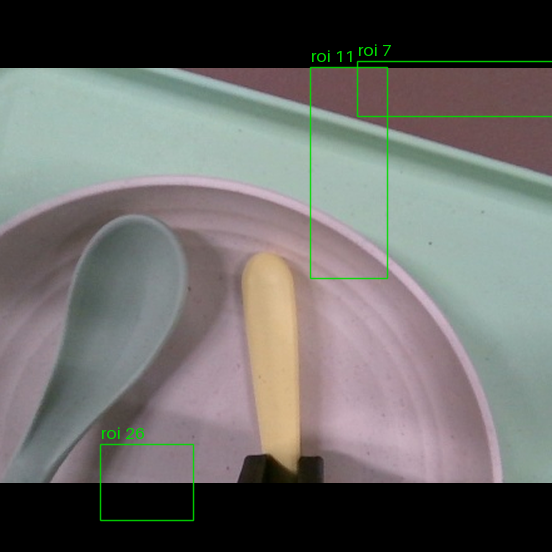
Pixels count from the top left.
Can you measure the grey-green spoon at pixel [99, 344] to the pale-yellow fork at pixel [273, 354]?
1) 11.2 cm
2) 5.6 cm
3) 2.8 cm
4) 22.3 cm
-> 2) 5.6 cm
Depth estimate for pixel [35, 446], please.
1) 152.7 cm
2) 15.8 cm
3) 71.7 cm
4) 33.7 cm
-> 2) 15.8 cm
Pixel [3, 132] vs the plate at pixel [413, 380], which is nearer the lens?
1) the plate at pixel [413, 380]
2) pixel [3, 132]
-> 1) the plate at pixel [413, 380]
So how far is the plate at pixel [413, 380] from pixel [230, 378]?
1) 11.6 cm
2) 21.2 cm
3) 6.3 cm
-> 3) 6.3 cm
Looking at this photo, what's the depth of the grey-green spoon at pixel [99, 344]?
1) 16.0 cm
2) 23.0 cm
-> 1) 16.0 cm
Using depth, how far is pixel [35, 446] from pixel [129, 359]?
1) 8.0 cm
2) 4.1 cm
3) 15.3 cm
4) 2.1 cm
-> 2) 4.1 cm
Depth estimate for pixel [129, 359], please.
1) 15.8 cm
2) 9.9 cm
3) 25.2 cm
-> 1) 15.8 cm
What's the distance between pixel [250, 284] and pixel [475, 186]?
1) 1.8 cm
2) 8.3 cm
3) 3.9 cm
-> 2) 8.3 cm
